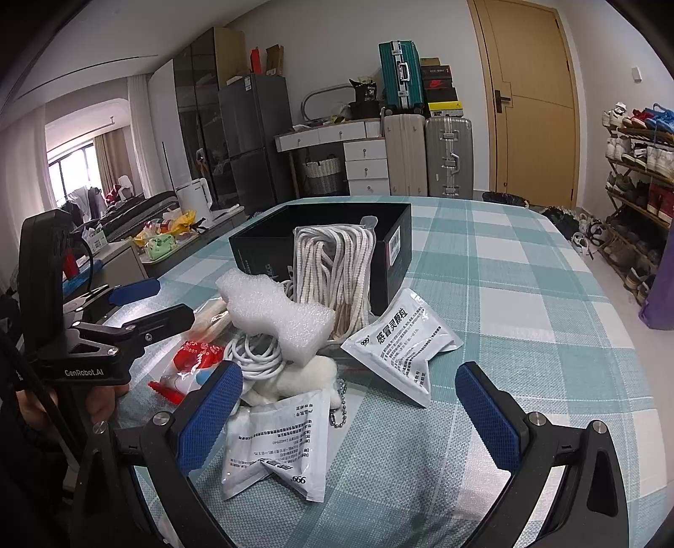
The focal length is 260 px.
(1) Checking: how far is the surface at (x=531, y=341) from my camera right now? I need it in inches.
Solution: I'd estimate 7.0 inches.
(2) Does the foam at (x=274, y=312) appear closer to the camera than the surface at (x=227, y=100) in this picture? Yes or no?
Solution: Yes
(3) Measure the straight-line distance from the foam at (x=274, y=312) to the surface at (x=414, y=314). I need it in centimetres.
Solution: I'd say 10.2 centimetres.
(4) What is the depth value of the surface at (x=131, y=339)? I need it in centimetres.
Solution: The depth is 10.9 centimetres.
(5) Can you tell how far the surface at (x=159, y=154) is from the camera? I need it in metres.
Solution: It's 2.379 metres away.
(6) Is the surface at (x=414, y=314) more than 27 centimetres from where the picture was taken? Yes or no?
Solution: No
